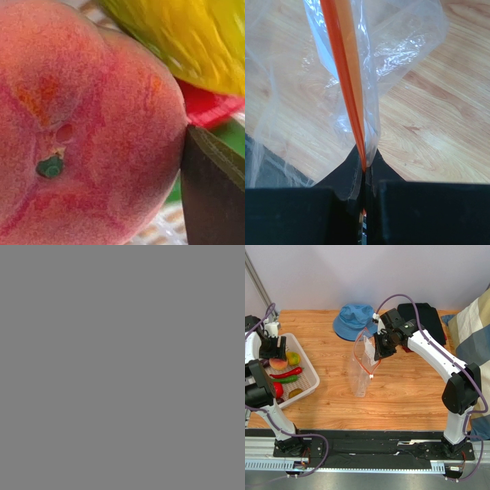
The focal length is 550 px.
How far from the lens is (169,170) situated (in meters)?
0.142

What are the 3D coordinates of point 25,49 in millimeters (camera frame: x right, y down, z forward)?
(-23, -17, 124)

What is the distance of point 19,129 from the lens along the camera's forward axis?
0.410 feet

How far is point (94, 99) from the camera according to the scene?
0.424ft

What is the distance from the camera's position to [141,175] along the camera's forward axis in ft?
0.450

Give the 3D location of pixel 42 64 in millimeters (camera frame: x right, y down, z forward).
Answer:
(-19, -13, 125)

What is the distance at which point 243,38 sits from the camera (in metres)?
0.158

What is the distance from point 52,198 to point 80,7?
0.107 meters

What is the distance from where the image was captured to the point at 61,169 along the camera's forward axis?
0.130 metres

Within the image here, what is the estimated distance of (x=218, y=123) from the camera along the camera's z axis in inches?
8.83

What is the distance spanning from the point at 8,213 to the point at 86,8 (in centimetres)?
11.0

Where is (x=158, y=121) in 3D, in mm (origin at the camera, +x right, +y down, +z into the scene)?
(8, 0, 136)

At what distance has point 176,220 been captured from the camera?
0.286 m

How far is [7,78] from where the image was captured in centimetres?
12.3
